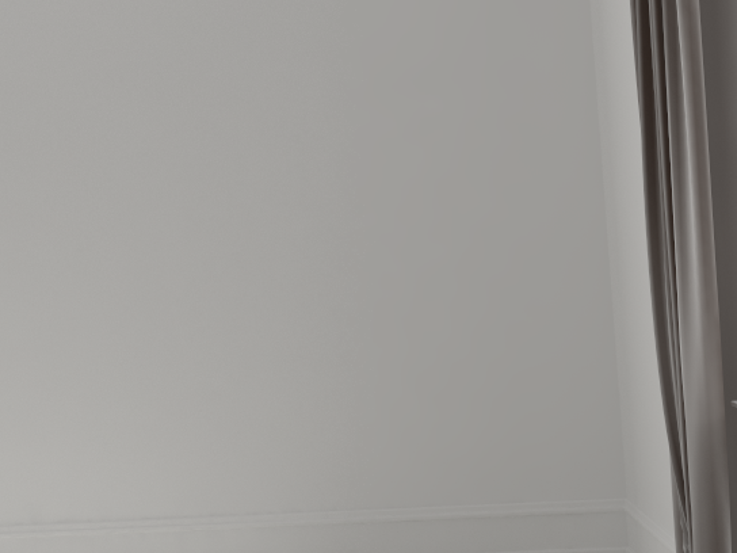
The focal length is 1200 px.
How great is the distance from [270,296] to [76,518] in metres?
0.96

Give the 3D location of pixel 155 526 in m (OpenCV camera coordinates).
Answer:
(-0.69, 0.80, 3.87)

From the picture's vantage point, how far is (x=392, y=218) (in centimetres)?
388

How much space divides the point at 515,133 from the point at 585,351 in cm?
72

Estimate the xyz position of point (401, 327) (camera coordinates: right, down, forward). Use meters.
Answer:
(0.10, 0.16, 3.88)

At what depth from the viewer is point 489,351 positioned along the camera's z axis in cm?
389

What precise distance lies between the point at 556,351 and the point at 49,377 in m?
1.63

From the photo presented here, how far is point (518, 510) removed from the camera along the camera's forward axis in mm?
3883

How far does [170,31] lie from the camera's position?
12.7ft

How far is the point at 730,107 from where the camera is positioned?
8.51ft

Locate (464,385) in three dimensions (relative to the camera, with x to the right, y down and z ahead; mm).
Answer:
(300, 344, 3887)

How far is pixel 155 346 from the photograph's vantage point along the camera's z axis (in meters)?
3.87

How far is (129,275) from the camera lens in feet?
12.7

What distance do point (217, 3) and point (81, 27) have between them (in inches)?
17.9

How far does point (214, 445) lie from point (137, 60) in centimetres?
128

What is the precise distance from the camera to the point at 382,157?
388 cm

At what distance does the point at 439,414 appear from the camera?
3887 millimetres

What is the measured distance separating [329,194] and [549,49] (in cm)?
84
